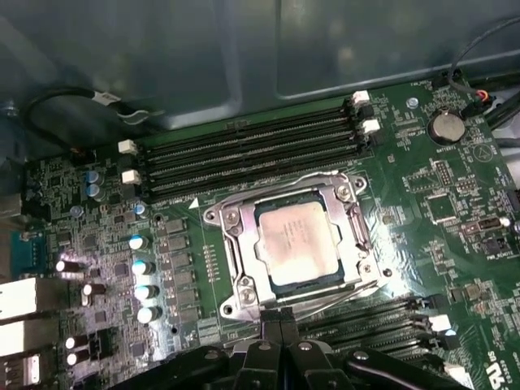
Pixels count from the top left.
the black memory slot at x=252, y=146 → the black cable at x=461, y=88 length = 5.4 inches.
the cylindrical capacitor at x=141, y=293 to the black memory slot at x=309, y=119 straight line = 5.8 inches.
